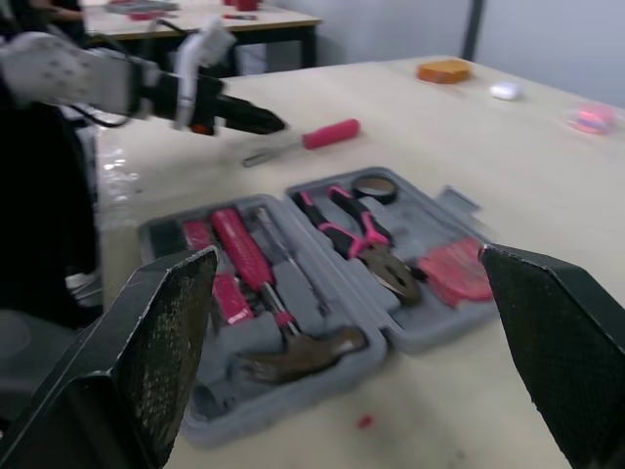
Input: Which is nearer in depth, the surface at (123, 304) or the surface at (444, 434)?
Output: the surface at (123, 304)
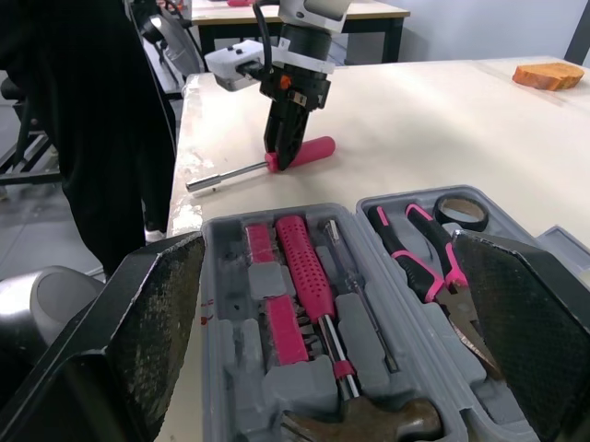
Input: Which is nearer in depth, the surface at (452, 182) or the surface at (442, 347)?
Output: the surface at (442, 347)
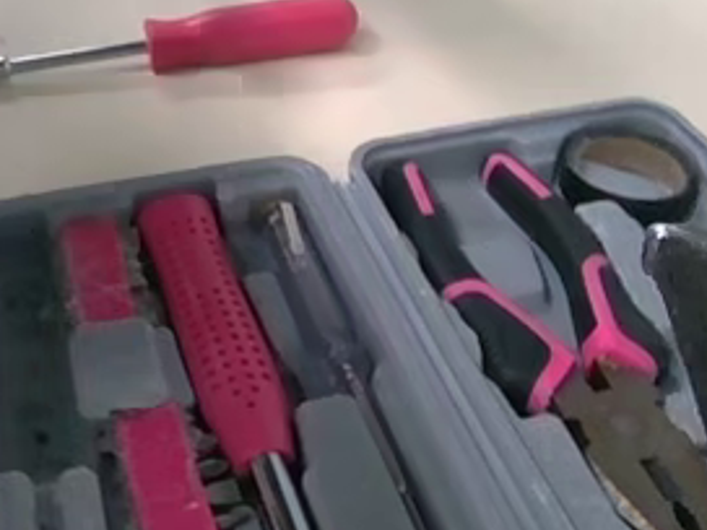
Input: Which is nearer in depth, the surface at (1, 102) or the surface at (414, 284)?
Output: the surface at (414, 284)
